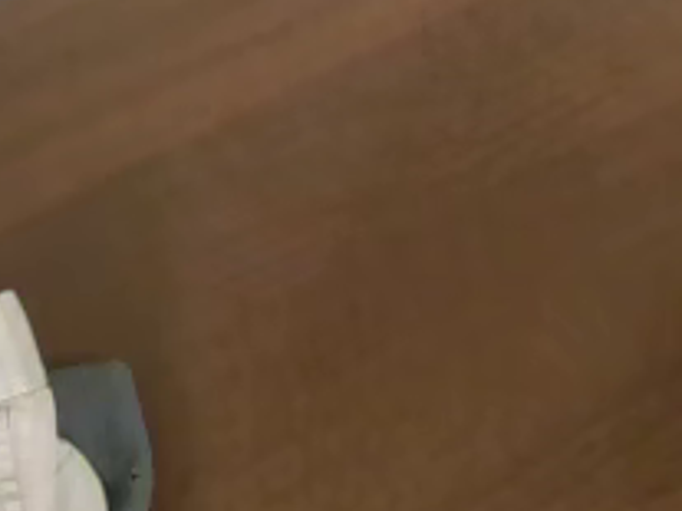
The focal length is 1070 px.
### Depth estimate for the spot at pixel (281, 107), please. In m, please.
0.57 metres

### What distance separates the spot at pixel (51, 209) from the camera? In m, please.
0.57 metres

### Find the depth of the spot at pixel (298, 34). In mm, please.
592 millimetres

